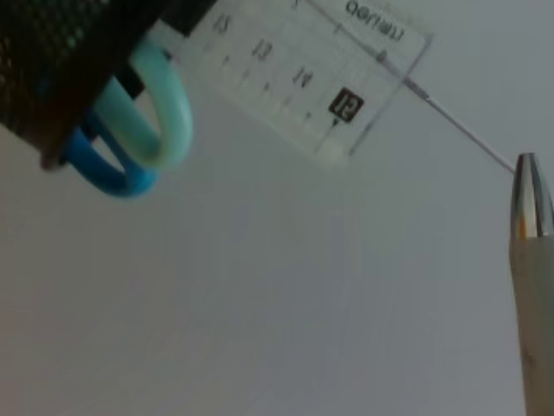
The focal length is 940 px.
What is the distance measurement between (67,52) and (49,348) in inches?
9.71

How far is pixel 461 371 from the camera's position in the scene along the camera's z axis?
1.543 feet

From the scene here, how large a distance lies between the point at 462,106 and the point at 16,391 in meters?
0.301

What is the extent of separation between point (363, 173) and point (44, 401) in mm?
197

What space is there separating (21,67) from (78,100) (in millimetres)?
12

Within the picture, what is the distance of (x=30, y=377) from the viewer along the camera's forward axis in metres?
0.394

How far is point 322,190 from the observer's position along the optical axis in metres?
0.478

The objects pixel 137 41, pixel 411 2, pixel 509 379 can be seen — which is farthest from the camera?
pixel 411 2

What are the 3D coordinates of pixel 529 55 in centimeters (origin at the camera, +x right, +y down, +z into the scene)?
(16.6, -10.0, 60.7)

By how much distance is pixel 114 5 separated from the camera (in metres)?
0.167

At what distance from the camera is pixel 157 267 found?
0.424 metres

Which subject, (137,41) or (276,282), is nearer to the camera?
(137,41)

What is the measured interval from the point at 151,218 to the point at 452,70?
0.747 ft

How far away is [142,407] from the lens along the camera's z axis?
15.78 inches

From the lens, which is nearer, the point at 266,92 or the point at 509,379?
the point at 266,92

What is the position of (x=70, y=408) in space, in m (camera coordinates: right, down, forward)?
(-0.082, 0.080, 0.392)

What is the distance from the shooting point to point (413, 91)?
0.542m

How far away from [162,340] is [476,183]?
21.3cm

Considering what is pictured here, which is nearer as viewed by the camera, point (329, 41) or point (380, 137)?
point (329, 41)

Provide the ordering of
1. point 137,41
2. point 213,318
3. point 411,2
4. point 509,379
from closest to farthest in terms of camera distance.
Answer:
point 137,41
point 213,318
point 509,379
point 411,2

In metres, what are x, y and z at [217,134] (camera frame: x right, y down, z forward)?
(-0.029, -0.036, 0.465)

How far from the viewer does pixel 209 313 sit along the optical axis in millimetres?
425

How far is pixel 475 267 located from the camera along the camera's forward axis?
0.503m
